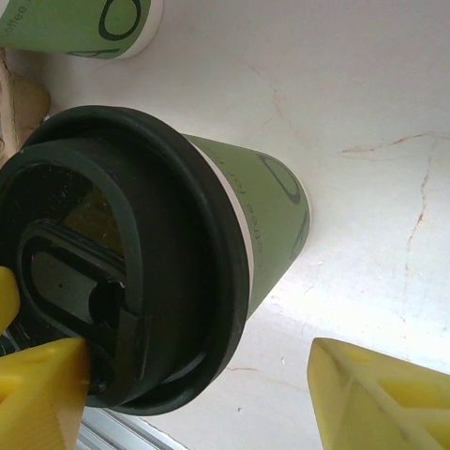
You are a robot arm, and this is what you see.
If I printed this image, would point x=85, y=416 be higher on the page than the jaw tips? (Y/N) N
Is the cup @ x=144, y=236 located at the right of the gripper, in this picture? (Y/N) N
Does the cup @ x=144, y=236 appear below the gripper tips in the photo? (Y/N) N
